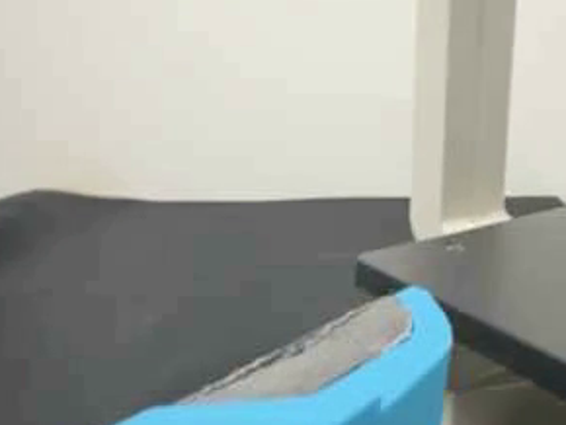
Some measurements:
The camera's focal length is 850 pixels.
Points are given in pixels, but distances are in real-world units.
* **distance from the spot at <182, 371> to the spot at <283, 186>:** 0.65m
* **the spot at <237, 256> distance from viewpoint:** 1.01m
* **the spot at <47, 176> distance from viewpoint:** 1.35m
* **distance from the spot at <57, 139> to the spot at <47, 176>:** 0.06m
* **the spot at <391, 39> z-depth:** 1.25m
